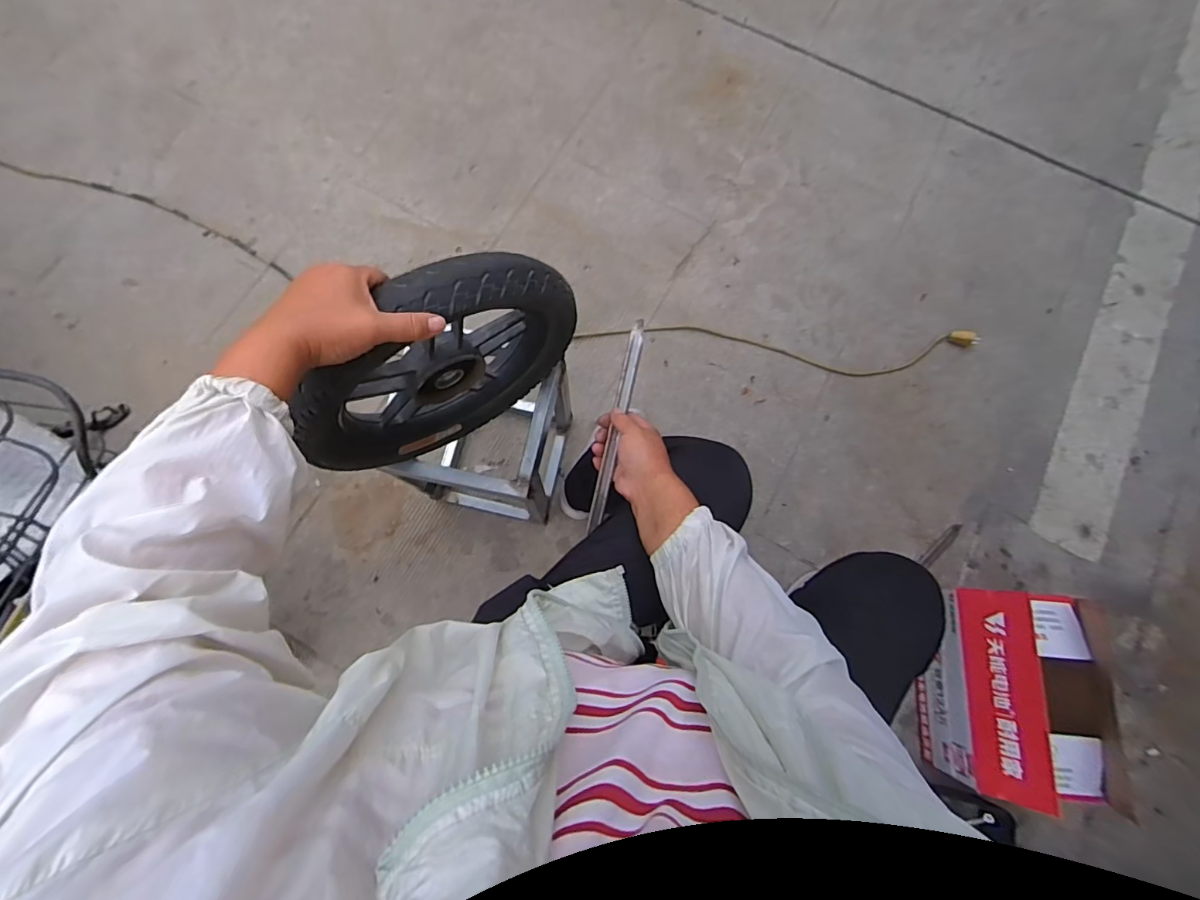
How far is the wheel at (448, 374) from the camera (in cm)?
58.2
